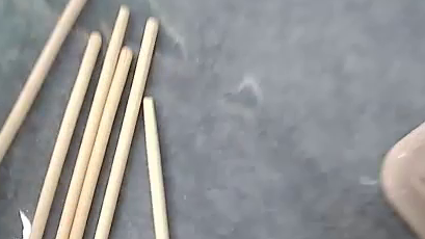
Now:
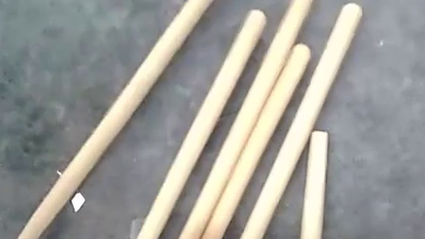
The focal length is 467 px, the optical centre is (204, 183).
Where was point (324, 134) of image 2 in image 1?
[150, 98]
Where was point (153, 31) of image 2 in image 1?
[33, 57]
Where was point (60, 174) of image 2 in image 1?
out of view
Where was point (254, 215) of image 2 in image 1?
[116, 160]
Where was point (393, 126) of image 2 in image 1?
[193, 88]
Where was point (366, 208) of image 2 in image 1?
[188, 142]
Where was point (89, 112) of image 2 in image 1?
[1, 115]
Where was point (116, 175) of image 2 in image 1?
[24, 152]
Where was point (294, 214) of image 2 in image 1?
[143, 155]
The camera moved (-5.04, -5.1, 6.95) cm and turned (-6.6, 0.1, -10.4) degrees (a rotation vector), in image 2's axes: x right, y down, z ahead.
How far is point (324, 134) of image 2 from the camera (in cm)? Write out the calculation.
Match in image 1: (150, 98)
Lens distortion: small
With the camera's turn undone = (150, 98) rotated by (6.6, -0.1, 10.4) degrees = (169, 32)
Shift in x = 169 − 324 = -155 px
Pixels from centre = 169 − 204 = -35 px
Depth = (focal length × move right − pixels from centre × move ahead) ÷ shift = (467 × (-5.04) − (-35) × 6.95) ÷ (-155) = (-2353.68 − (-243.25)) ÷ (-155) = -2110.43 ÷ (-155) = 13.6 cm
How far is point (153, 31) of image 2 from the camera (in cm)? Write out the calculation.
Match in image 1: (33, 57)
Lens distortion: small
With the camera's turn undone = (33, 57) rotated by (6.6, -0.1, 10.4) degrees = (56, -33)
Shift in x = 56 − 153 = -97 px
Pixels from centre = 56 − 204 = -148 px
Depth = (focal length × move right − pixels from centre × move ahead) ÷ shift = (467 × (-5.04) − (-148) × 6.95) ÷ (-97) = (-2353.68 − (-1028.6)) ÷ (-97) = -1325.08 ÷ (-97) = 13.7 cm
